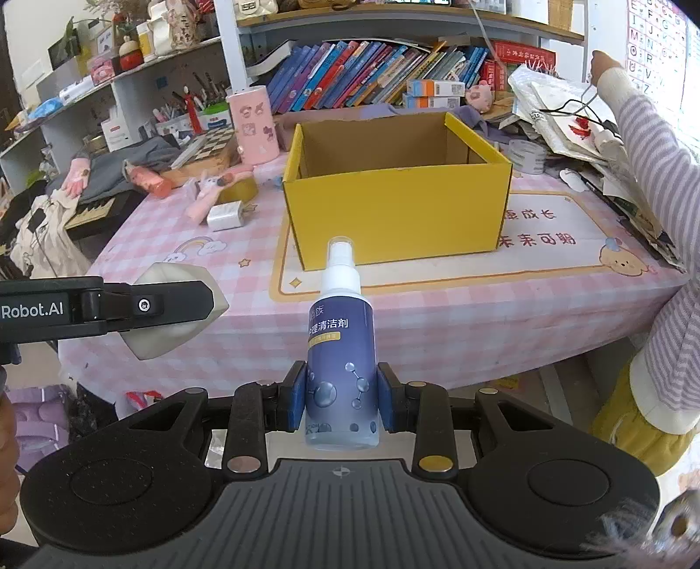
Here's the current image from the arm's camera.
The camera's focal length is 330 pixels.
**Question:** Measure the width of the small white bottle @ [341, 380] from the image. A rough figure will do.
**Answer:** 1 inch

**Question:** farther from camera: the small white bottle @ [341, 380] or the yellow box @ [411, 186]?
**Answer:** the yellow box

**Question:** Work out how far the yellow box @ [411, 186] is from the pink cylinder @ [251, 113]. A rough figure will do.
**Answer:** 16 inches

**Question:** If I'm looking through this camera, how far away is the pink cylinder @ [251, 113]? A rough figure will do.
**Answer:** 21 inches

